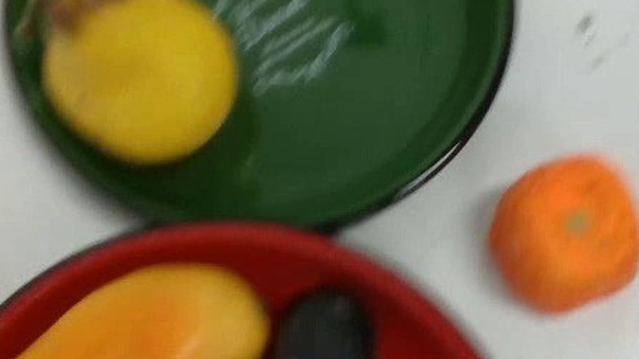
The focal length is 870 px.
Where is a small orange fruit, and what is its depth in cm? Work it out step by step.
Location: (567, 227)
Opposite edges: (495, 260), (635, 207)
Span in the image = √((635 − 495)² + (260 − 207)²) = 150 px
True span ≈ 5.5 cm
Distance = focal length × true span ÷ span in the image = 870 × 5.5 ÷ 150 = 31.9 cm
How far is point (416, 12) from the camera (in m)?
0.382
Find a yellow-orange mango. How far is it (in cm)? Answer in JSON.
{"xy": [153, 346], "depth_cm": 31.1}
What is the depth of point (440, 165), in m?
0.355
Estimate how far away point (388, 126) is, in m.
0.372
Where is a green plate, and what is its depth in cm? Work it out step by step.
Location: (375, 41)
Opposite edges: (18, 83), (498, 83)
Span in the image = 498 − 18 = 480 px
True span ≈ 19.3 cm
Distance = focal length × true span ÷ span in the image = 870 × 19.3 ÷ 480 = 35.0 cm
